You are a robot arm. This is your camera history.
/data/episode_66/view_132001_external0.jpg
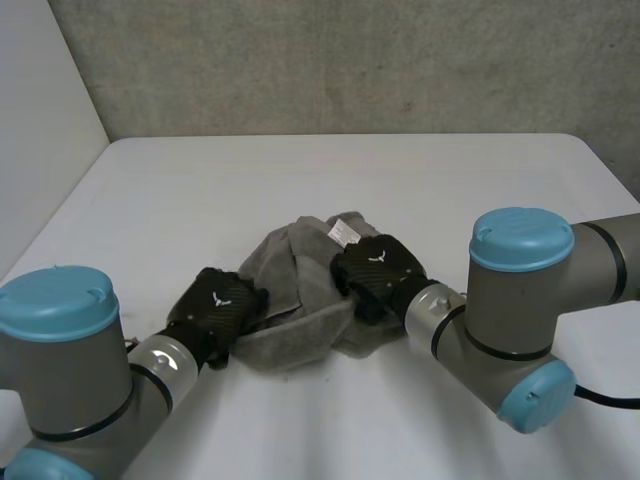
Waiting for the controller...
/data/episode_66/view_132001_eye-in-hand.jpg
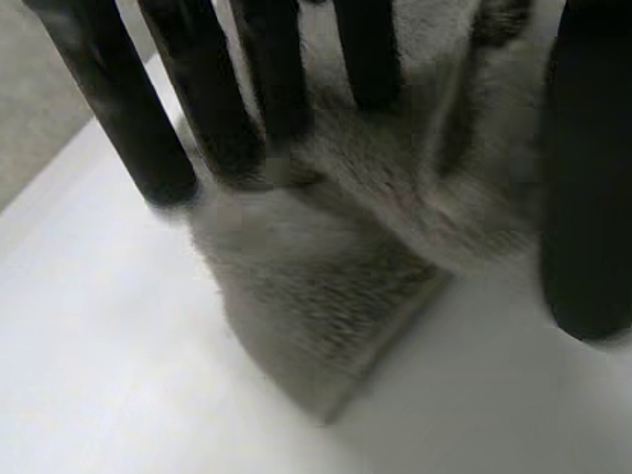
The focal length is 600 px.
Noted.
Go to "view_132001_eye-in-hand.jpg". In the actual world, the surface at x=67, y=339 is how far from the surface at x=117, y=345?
Roughly 5.0 cm.
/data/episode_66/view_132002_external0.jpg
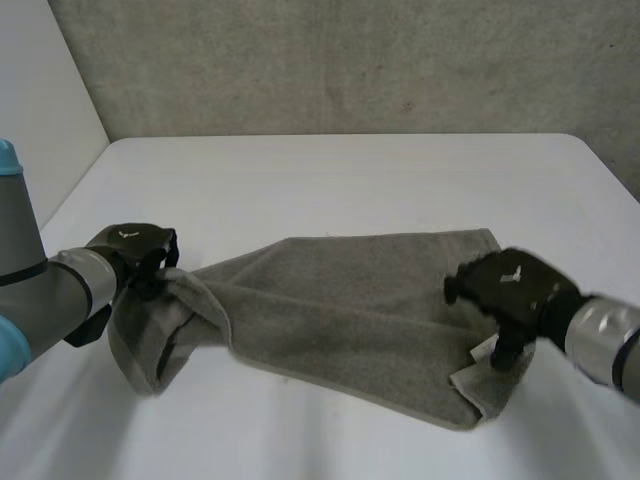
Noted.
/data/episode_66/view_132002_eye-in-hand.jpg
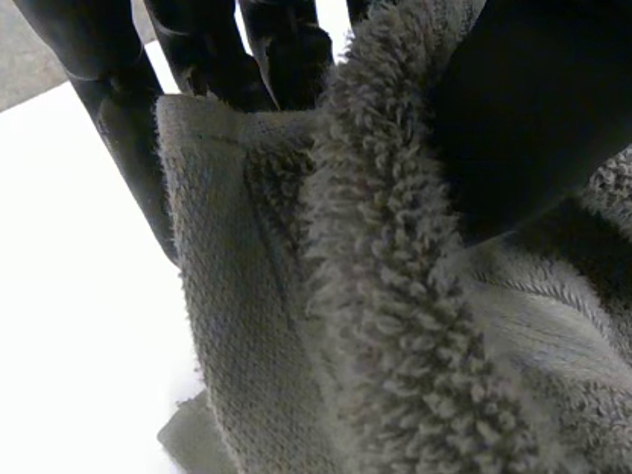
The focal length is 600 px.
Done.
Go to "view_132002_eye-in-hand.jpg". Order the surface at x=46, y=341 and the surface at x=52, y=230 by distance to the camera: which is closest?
The surface at x=46, y=341 is the nearer one.
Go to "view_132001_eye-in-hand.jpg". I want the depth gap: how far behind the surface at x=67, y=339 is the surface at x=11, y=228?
25.0 cm behind.
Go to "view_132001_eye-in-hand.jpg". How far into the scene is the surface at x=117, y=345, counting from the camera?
Maybe 29.3 cm.
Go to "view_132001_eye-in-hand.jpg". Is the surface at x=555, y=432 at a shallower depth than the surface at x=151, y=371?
Yep
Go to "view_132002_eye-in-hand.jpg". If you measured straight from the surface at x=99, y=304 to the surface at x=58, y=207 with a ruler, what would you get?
13.6 cm
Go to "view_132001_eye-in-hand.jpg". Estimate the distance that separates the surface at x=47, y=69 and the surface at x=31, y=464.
It's about 51.5 cm.
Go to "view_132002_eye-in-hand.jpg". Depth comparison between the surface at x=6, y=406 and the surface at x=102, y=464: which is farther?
It's the surface at x=6, y=406.
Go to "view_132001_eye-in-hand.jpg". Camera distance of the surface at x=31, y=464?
26.6 cm.
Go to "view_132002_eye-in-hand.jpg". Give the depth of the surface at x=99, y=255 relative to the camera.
Its depth is about 34.1 cm.
